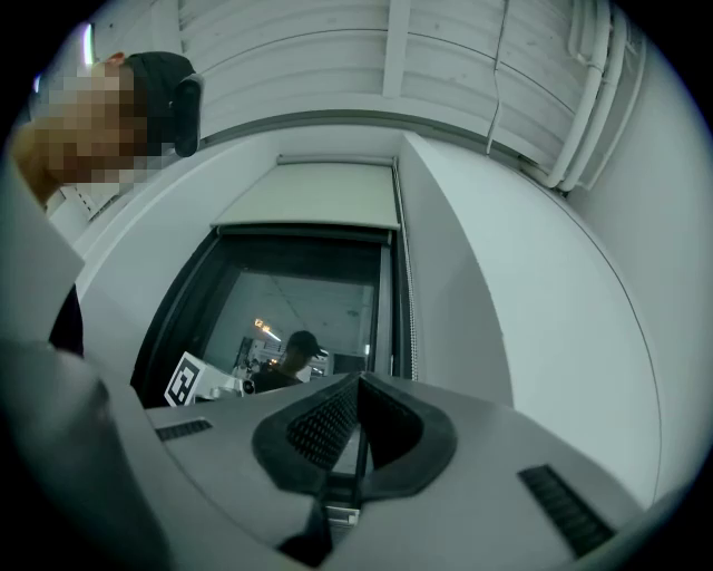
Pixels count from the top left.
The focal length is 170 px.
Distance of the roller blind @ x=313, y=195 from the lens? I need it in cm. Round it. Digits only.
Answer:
63
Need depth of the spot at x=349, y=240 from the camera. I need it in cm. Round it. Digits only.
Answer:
57
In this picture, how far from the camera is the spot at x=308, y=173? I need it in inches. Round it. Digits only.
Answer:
30
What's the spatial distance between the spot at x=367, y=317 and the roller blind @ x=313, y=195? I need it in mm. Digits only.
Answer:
534
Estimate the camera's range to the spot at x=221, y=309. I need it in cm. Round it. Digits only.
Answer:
42
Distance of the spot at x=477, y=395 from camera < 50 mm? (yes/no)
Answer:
No
